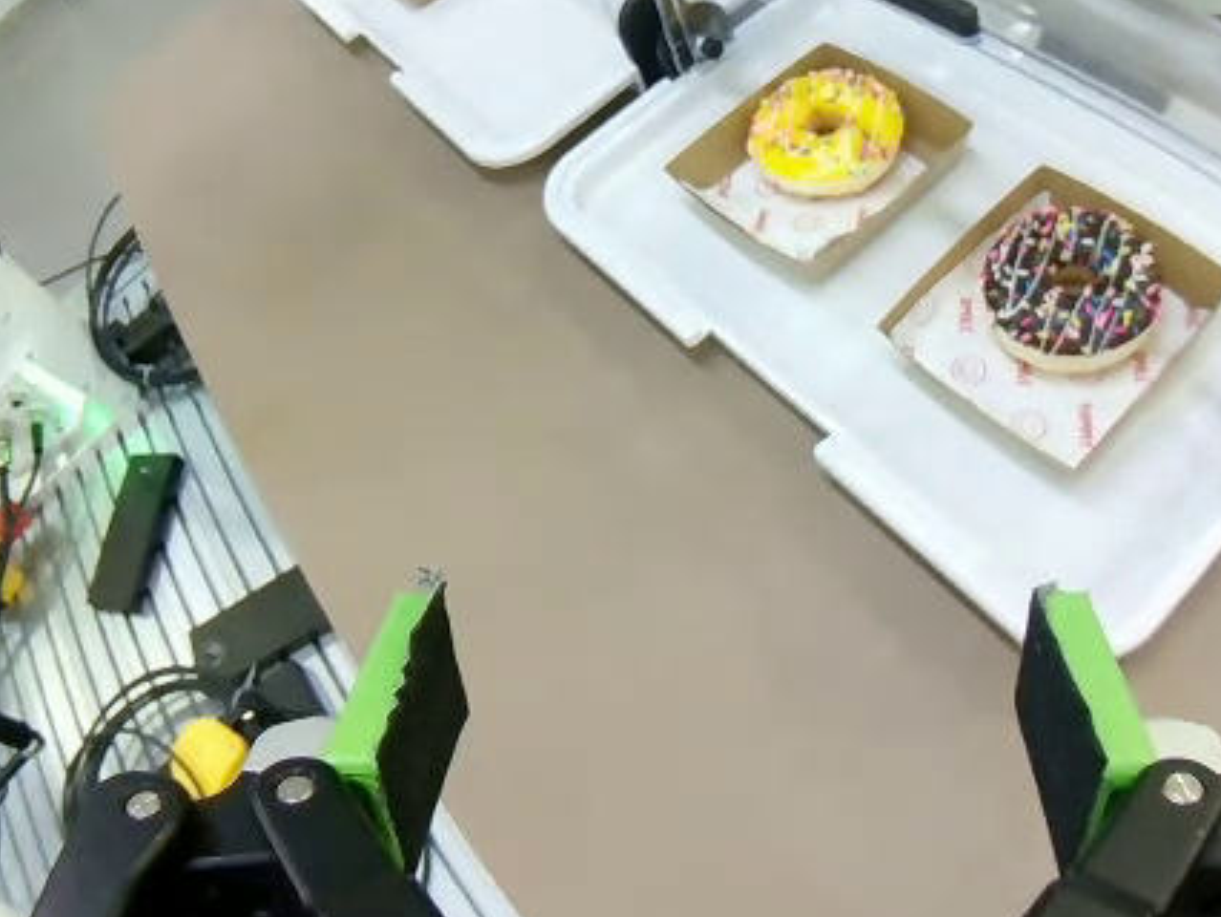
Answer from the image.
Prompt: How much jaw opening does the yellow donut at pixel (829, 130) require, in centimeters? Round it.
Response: Approximately 9 cm.

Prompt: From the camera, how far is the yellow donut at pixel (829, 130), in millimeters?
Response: Approximately 623 mm.

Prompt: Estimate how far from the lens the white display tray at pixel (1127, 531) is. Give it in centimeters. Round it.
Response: Approximately 45 cm.

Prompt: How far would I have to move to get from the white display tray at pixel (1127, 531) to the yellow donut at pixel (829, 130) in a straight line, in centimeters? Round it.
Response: Approximately 30 cm.

